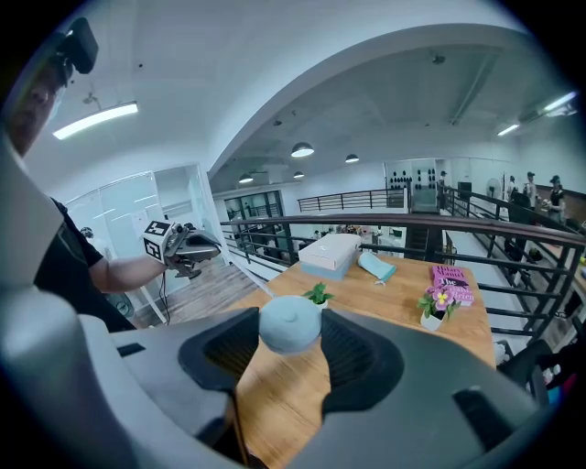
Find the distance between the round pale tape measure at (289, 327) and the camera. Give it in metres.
0.09
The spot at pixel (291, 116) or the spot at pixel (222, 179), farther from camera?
spot at pixel (222, 179)
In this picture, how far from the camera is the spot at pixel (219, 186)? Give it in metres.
4.59
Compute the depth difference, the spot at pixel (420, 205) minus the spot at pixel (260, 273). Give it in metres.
2.09
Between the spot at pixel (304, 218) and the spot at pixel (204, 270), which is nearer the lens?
spot at pixel (304, 218)
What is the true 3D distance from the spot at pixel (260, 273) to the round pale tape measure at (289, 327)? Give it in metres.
2.18
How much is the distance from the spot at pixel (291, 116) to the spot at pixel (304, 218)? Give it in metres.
3.38
